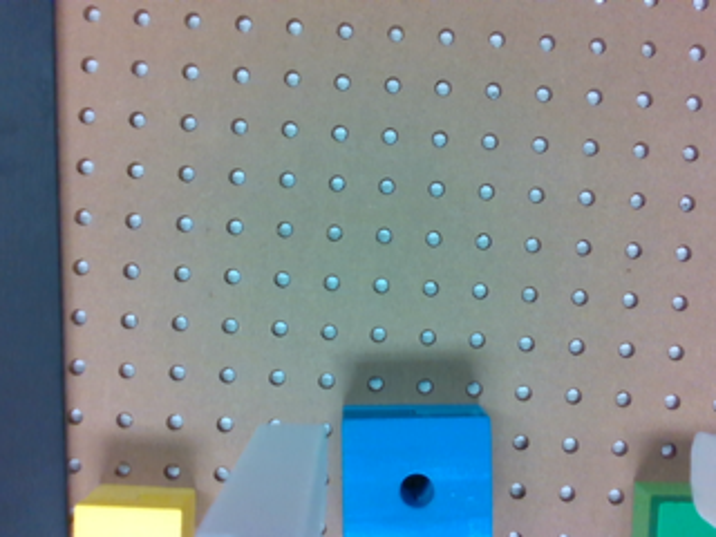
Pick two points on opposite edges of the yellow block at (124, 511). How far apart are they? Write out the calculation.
Real size ≈ 5.4 cm
Edge pixels: (74, 511), (193, 511)
Apparent size = 193 − 74 = 119 px
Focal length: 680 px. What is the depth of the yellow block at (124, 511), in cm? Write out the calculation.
Depth = focal length × real size ÷ apparent size = 680 × 5.4 ÷ 119 = 30.9 cm
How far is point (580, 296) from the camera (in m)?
0.352
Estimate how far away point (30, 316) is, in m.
0.344
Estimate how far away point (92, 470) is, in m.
0.352
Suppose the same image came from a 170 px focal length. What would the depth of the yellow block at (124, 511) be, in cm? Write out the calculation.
Depth = focal length × real size ÷ apparent size = 170 × 5.4 ÷ 119 = 7.7 cm
